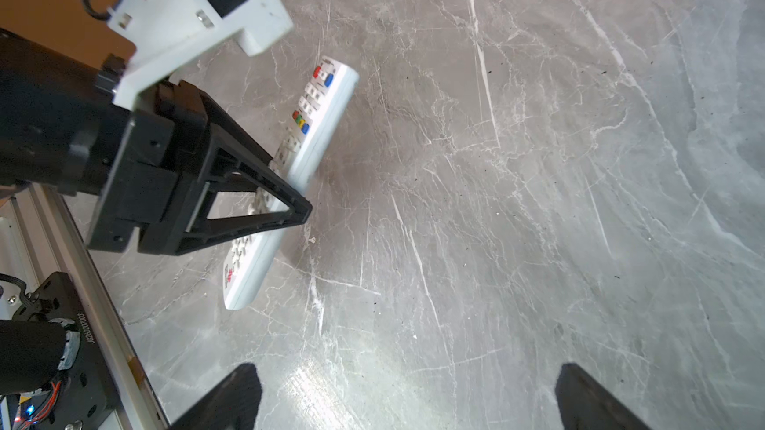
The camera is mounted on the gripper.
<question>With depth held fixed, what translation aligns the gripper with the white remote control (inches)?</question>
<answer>left: 2.0 inches, up: 2.4 inches</answer>
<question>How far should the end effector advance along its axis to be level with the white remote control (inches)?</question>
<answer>approx. 4.9 inches</answer>
